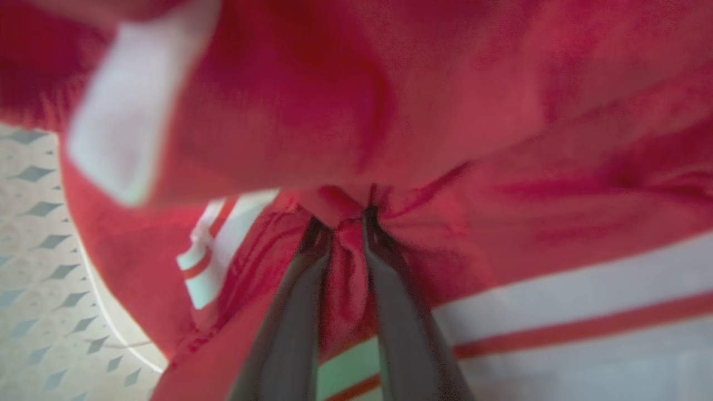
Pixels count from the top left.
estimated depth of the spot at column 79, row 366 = 9.9 centimeters
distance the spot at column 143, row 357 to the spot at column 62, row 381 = 2.8 centimeters
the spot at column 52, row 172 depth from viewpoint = 9.7 centimeters
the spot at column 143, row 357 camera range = 11.6 centimeters
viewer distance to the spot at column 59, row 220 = 10.0 centimeters
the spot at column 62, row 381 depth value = 9.2 centimeters
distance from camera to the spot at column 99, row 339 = 10.9 centimeters
